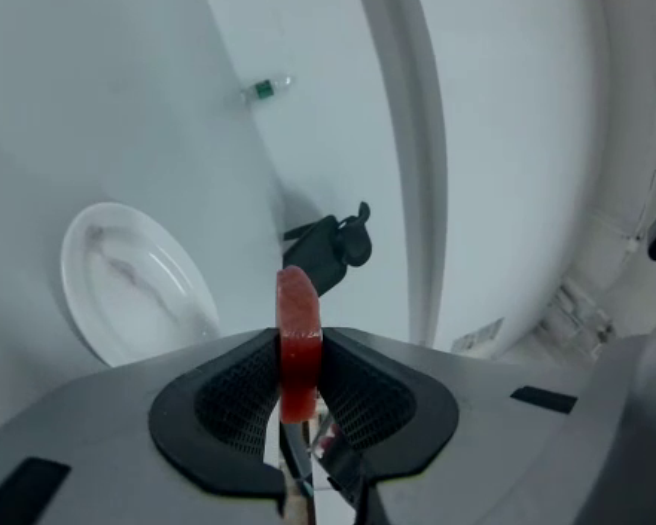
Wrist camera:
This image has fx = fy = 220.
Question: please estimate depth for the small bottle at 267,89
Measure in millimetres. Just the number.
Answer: 631

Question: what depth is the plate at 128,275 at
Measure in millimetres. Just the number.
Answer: 120

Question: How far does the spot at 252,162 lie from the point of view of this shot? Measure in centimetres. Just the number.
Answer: 56.8

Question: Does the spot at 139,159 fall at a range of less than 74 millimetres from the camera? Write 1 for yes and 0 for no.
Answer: 0

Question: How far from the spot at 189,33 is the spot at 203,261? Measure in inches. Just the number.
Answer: 19.9

